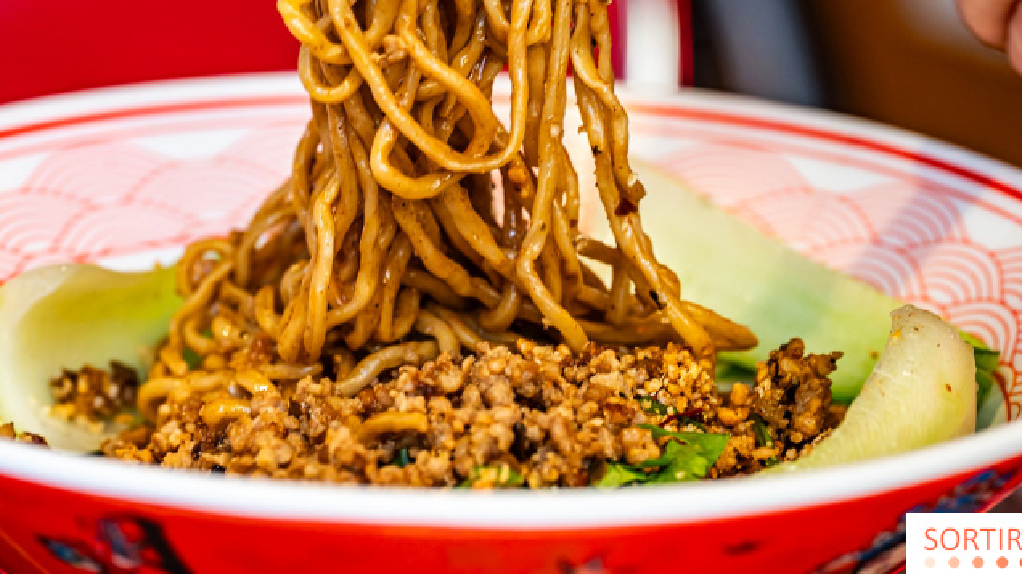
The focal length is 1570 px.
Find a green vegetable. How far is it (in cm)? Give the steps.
Location: (759, 282)
Edges: (585, 169), (878, 356)
Apparent span = √((878 - 585)² + (356 - 169)²) = 348 px
Physical span ≈ 7.3 cm
Distance from the camera = focal length · physical span / apparent span = 1570 · 7.3 / 348 = 32.9 cm
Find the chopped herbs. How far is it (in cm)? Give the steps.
Location: (670, 460)
Edges: (595, 484), (730, 438)
Apparent span = √((730 - 595)² + (484 - 438)²) = 143 px
Physical span ≈ 2.3 cm
Distance from the camera = focal length · physical span / apparent span = 1570 · 2.3 / 143 = 25.3 cm
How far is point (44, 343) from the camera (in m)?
0.312
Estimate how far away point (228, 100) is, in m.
0.395
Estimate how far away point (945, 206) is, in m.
0.345
